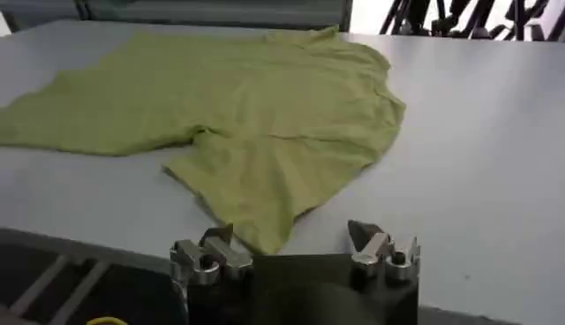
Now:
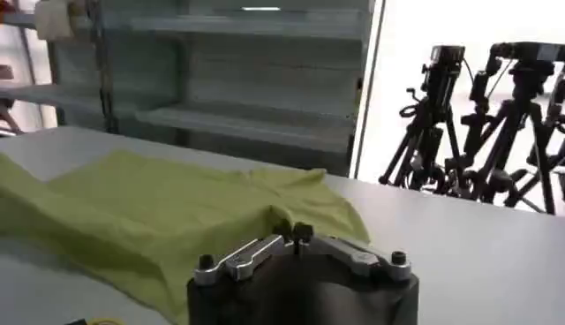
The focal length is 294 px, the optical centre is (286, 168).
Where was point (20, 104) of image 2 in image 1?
out of view
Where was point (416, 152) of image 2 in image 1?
[405, 19]
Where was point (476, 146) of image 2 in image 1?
[461, 5]
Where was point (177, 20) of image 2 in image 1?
out of view
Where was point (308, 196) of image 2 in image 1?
[330, 46]
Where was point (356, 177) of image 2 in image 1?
hidden
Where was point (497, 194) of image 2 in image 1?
hidden
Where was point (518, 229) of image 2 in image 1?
[500, 51]
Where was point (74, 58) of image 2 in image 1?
out of view
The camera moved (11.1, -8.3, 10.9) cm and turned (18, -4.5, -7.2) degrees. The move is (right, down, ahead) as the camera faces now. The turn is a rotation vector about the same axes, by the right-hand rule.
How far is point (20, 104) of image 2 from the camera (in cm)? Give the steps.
In image 1: out of view, so can't triangulate
Depth ≈ 236.8 cm
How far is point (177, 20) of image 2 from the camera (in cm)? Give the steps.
In image 1: out of view, so can't triangulate
Depth ≈ 104.1 cm
